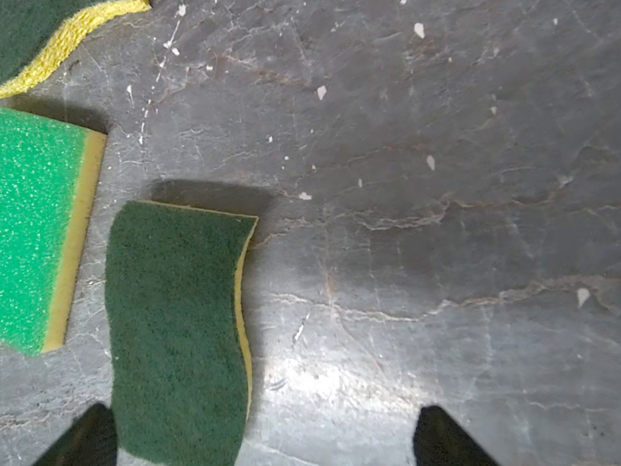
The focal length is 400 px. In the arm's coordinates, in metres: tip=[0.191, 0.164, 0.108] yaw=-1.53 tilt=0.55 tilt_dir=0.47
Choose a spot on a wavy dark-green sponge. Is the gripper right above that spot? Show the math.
Wavy dark-green sponge: at (178, 331)
Spot straight below the gripper: (316, 311)
Error right in the picture ≈ -0.060 m
Error up in the picture ≈ -0.006 m
Picture right, in the arm's axes = (cos(yaw), sin(yaw)) = (cos(-1.53), sin(-1.53)) = (0.041, -0.999)
Picture up, in the arm's axes = (-sin(yaw), cos(yaw)) = (0.999, 0.041)
Move = error right * picture right + error up * picture up = -0.060 * (0.041, -0.999) + (-0.006) * (0.999, 0.041) = (-0.008, 0.060) m
New position = tip + move = (0.191, 0.164) + (-0.008, 0.060) = (0.183, 0.224) m
Distance to move = sqrt((-0.008)^2 + 0.060^2) = 0.061 m
Lined up (within 0.02 m)? 0.061 >= 0.02, so no
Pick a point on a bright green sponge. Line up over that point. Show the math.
Bright green sponge: at (21, 227)
Spot straight below the gripper: (316, 311)
Error right in the picture ≈ -0.152 m
Error up in the picture ≈ 0.039 m
Picture right, in the arm's axes = (cos(yaw), sin(yaw)) = (cos(-1.53), sin(-1.53)) = (0.041, -0.999)
Picture up, in the arm's axes = (-sin(yaw), cos(yaw)) = (0.999, 0.041)
Move = error right * picture right + error up * picture up = -0.152 * (0.041, -0.999) + 0.039 * (0.999, 0.041) = (0.033, 0.153) m
New position = tip + move = (0.191, 0.164) + (0.033, 0.153) = (0.224, 0.317) m
Distance to move = sqrt(0.033^2 + 0.153^2) = 0.157 m
Lined up to begin with (within 0.02 m)? 0.157 >= 0.02, so no
